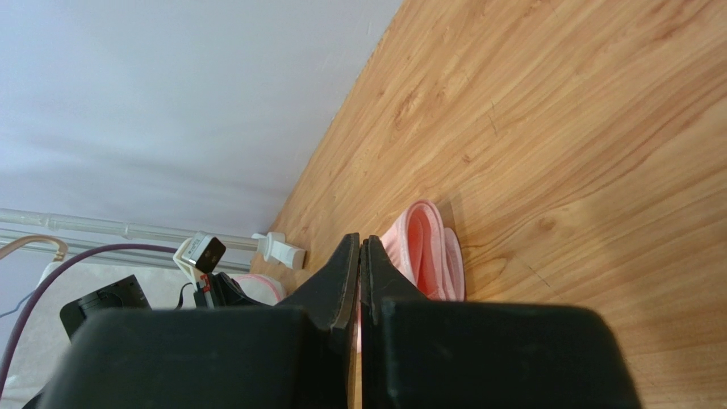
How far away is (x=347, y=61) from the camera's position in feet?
1.60

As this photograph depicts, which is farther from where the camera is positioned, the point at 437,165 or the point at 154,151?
the point at 154,151

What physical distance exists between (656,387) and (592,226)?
6.6 cm

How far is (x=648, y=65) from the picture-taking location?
0.16 m

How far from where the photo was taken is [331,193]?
1.651ft

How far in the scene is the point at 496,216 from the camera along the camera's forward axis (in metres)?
0.22

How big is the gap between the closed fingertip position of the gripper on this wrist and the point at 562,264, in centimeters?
10.2

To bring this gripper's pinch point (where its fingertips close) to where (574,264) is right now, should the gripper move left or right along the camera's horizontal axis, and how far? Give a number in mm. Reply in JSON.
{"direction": "right", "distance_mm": 101}

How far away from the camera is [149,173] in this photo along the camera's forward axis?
2.160ft

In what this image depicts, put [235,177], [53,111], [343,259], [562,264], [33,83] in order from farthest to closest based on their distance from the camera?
[235,177] → [53,111] → [33,83] → [562,264] → [343,259]

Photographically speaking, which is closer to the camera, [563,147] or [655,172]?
[655,172]

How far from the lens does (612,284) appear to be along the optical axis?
152 millimetres

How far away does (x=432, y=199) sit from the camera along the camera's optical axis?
0.28 meters

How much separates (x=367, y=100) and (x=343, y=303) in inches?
15.85

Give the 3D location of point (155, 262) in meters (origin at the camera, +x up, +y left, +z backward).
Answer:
(-0.121, 0.419, -0.749)

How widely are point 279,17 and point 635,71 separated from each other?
0.39m

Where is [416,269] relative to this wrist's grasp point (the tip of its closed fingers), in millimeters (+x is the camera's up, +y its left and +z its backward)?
(-25, -37, -84)

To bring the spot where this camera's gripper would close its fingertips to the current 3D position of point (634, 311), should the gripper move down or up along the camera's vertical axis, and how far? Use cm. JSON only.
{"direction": "down", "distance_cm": 2.5}

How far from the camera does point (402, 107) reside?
0.37 metres

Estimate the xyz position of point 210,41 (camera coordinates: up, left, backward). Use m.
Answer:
(0.203, 0.187, -0.457)

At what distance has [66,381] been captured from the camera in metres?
0.03

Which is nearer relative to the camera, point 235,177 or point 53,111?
point 53,111

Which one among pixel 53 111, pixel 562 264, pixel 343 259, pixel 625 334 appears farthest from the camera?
pixel 53 111

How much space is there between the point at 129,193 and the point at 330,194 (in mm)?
450

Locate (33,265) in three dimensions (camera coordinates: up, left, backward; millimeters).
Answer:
(-119, 623, -693)

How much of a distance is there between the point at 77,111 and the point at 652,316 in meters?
0.68
